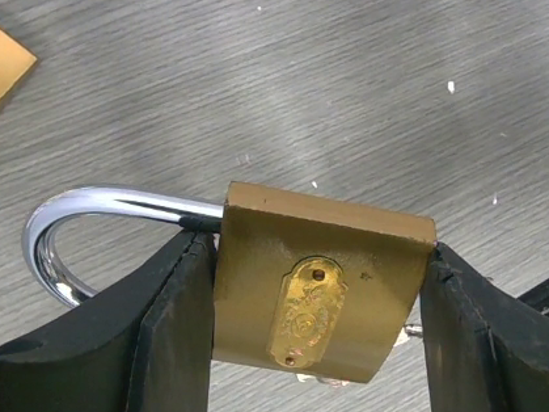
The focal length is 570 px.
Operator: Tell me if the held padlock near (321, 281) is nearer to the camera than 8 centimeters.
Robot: No
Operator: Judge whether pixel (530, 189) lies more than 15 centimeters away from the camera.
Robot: Yes
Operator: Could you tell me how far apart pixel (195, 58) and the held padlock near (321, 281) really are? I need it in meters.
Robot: 0.131 meters or so.
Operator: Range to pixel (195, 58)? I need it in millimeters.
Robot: 234 millimeters.
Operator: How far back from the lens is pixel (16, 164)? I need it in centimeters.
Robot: Close to 22.7 centimeters.
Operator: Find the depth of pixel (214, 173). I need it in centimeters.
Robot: Estimated at 24.3 centimeters.
